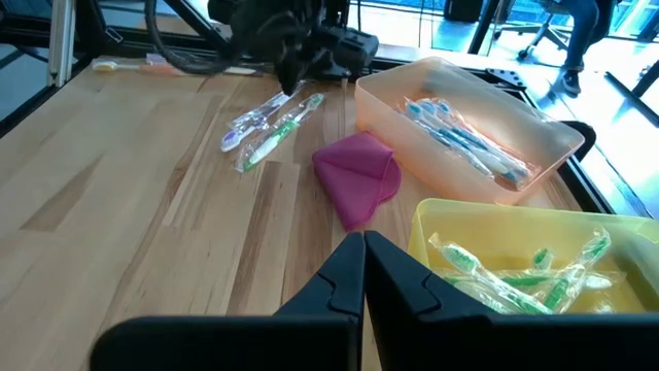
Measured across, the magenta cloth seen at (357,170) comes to 9 centimetres.
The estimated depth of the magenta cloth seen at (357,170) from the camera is 41 centimetres.
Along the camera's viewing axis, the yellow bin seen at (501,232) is 33 centimetres out.
